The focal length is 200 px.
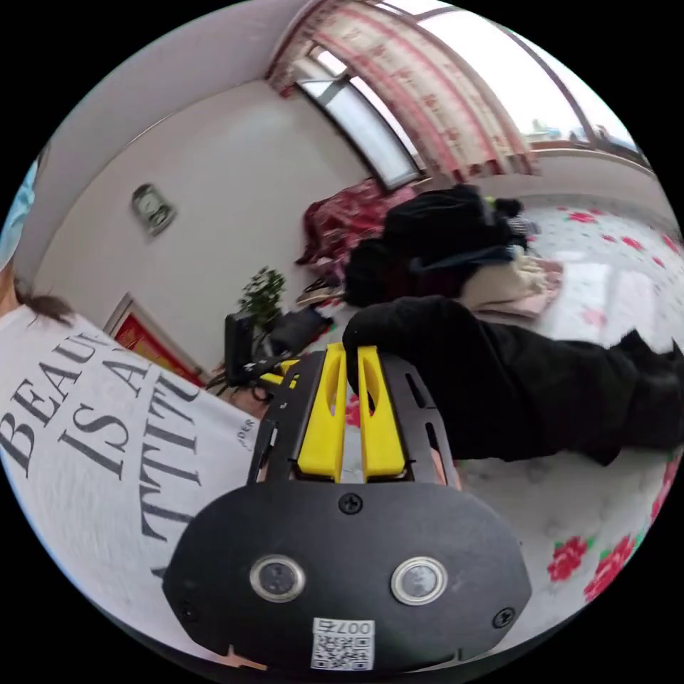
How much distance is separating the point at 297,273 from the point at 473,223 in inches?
75.49

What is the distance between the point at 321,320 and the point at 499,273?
103.1 cm

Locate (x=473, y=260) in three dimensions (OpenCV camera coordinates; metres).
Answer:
(0.425, -0.294, 0.541)

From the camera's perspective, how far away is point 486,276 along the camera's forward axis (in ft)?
1.779

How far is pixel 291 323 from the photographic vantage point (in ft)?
4.147

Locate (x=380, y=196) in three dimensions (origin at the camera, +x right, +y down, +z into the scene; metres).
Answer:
(0.366, -1.541, 1.648)

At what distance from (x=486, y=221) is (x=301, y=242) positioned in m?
1.968

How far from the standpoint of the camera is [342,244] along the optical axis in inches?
65.94

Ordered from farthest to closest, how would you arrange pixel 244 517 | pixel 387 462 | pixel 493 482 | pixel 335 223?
pixel 335 223, pixel 493 482, pixel 387 462, pixel 244 517

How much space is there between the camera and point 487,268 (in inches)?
20.60

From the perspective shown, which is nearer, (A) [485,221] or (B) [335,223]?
(A) [485,221]

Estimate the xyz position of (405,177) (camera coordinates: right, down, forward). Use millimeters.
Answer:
(681, -1909, 1675)

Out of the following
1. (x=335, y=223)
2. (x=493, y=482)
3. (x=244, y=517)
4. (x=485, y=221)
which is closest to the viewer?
(x=244, y=517)

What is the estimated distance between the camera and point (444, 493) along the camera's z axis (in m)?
0.044

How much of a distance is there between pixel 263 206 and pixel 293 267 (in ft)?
2.460

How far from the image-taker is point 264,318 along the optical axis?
1.549 m

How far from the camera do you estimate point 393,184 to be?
1640 mm

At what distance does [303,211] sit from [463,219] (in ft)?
6.471

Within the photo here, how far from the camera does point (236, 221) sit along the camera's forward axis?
1.606 meters

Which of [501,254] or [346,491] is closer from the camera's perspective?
[346,491]

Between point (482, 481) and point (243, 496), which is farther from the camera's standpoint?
point (482, 481)

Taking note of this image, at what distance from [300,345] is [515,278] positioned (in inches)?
45.15

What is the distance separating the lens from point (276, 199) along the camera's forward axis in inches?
66.84
